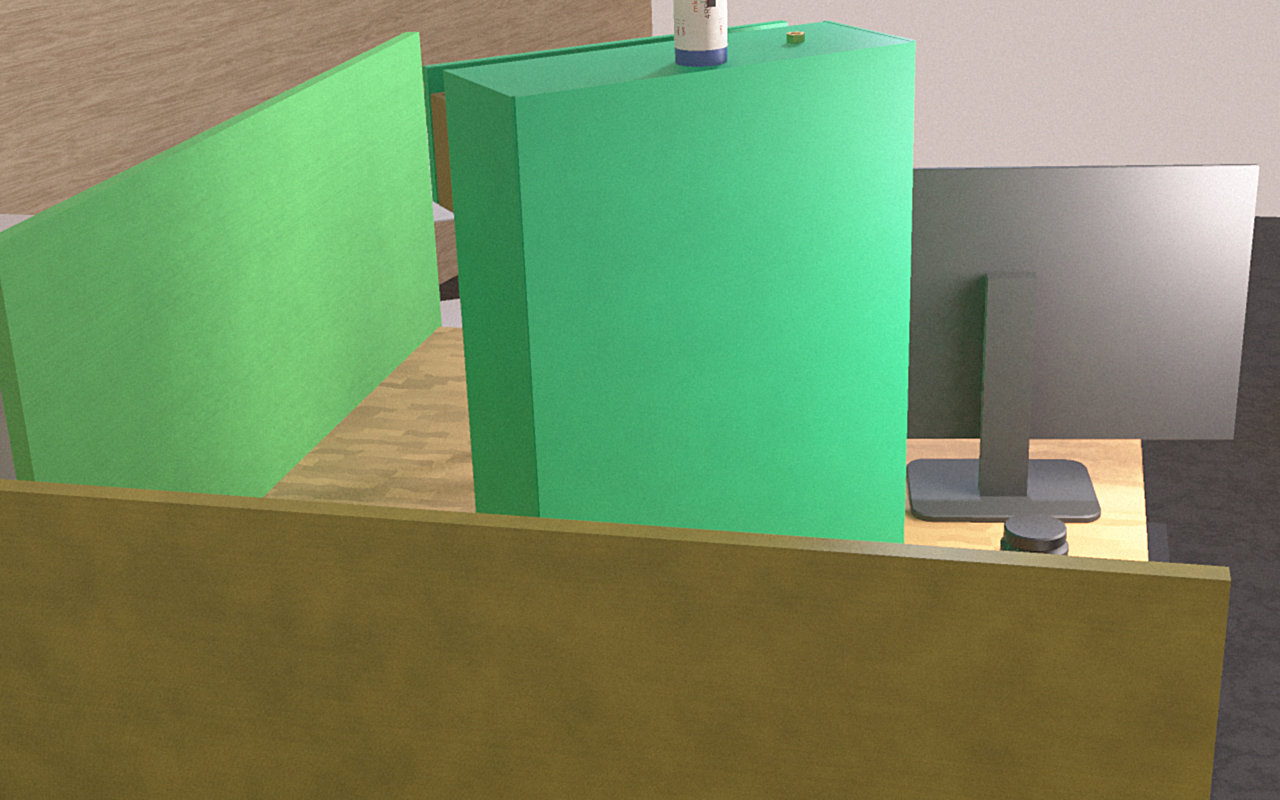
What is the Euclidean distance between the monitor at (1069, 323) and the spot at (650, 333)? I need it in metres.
About 0.62m apart.
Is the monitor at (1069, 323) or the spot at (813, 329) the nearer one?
Closer: the spot at (813, 329)
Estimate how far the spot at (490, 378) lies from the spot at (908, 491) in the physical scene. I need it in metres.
I get 0.65m.
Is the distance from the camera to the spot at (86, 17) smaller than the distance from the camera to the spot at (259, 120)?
no
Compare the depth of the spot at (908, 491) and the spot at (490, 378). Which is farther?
I'd go with the spot at (908, 491).
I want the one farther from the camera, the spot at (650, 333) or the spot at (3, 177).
The spot at (3, 177), I'd say.
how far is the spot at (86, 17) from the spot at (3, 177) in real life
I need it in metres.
~0.44m
